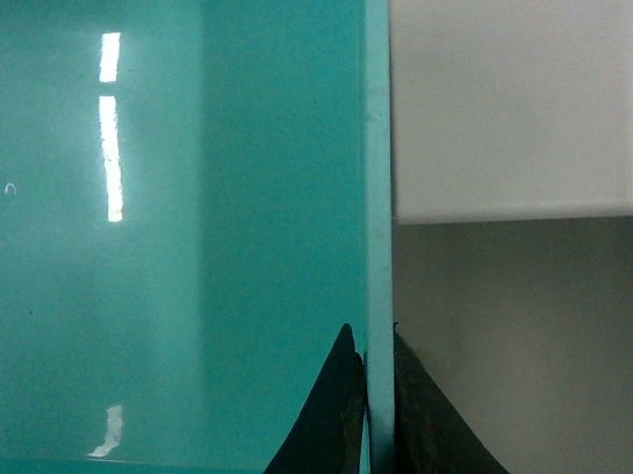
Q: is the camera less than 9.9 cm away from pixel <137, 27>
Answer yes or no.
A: No.
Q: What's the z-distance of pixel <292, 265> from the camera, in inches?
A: It's about 7.1 in away.
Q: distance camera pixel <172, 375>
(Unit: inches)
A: 7.3 in.
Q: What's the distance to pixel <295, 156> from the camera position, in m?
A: It's about 0.180 m away.
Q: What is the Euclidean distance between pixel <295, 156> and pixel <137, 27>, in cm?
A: Looks like 8.3 cm.
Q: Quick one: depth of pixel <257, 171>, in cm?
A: The depth is 18.2 cm.
